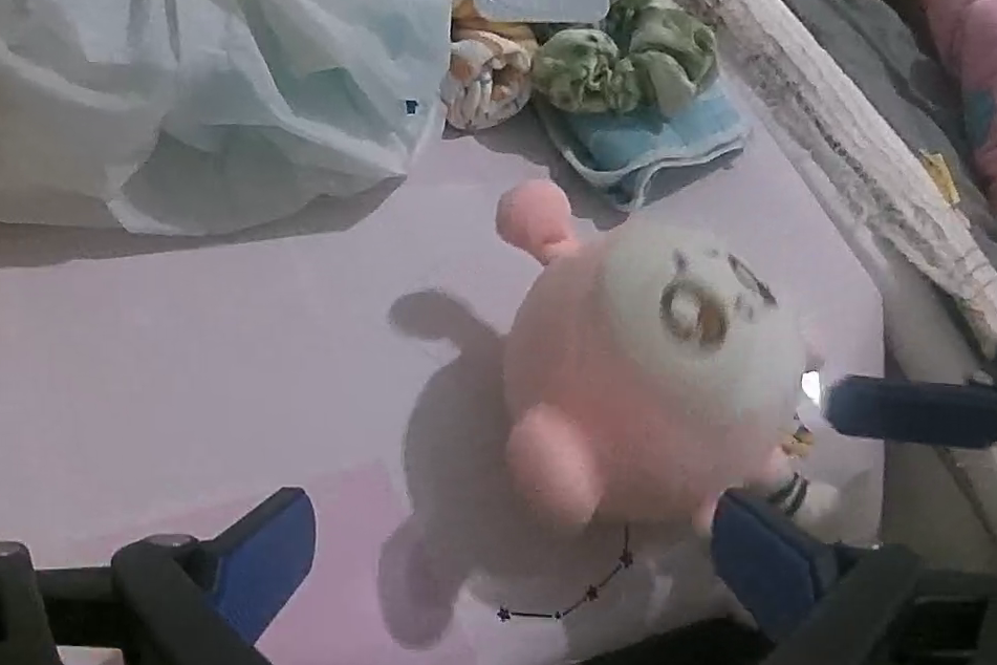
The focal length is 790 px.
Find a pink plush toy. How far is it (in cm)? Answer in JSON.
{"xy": [651, 362], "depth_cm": 16.9}
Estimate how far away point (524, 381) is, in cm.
18.8
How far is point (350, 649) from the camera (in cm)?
18.9
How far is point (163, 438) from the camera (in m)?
0.199
